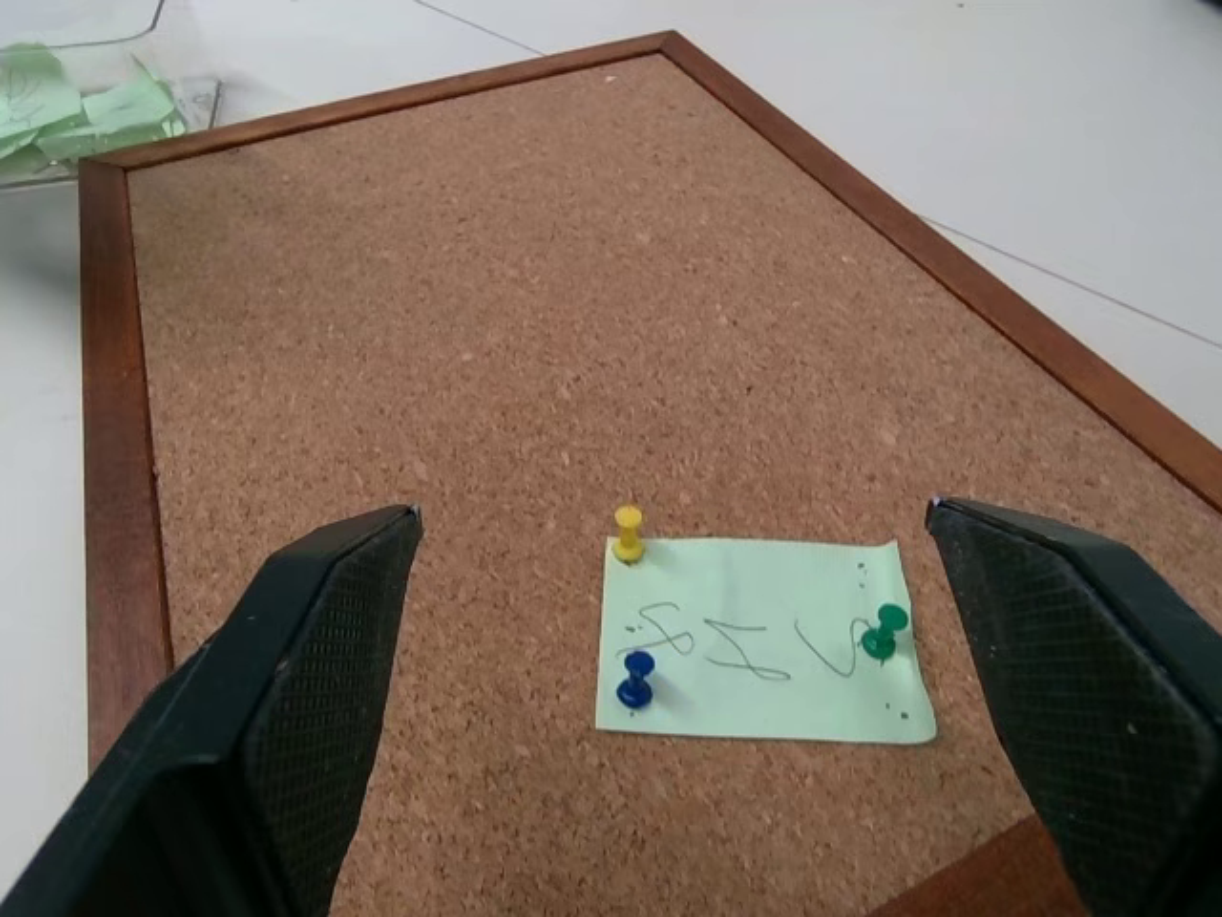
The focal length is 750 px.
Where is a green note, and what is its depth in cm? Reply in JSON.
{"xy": [762, 663], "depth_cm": 17.4}
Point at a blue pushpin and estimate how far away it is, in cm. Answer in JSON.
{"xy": [634, 679], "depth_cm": 16.8}
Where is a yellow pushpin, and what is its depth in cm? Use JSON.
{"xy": [627, 532], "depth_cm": 18.5}
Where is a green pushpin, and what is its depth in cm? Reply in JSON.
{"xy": [881, 631], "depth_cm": 17.2}
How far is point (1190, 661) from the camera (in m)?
0.062
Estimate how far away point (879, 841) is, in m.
0.150
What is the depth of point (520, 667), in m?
0.174
